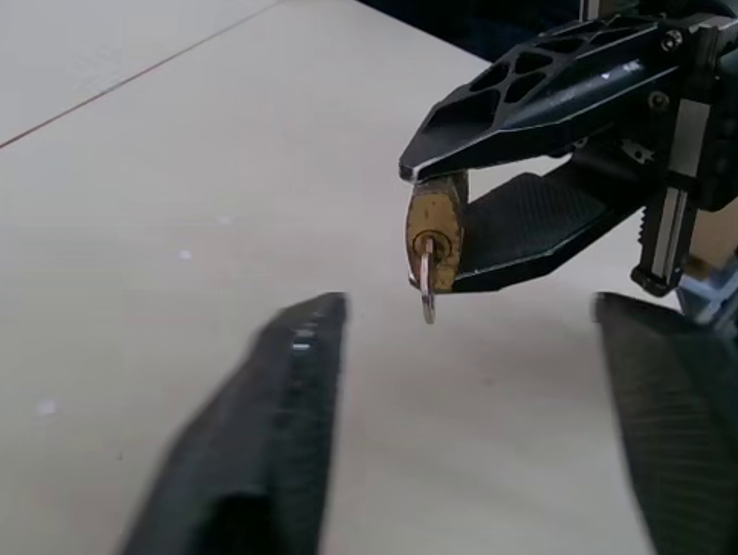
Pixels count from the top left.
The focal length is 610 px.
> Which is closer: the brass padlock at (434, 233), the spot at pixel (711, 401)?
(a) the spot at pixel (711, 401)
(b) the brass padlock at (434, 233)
(a) the spot at pixel (711, 401)
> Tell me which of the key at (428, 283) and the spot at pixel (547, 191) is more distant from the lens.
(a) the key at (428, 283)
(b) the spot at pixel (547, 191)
(b) the spot at pixel (547, 191)
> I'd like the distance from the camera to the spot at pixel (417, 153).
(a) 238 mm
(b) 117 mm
(b) 117 mm
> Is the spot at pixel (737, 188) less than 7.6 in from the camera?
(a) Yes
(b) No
(a) Yes
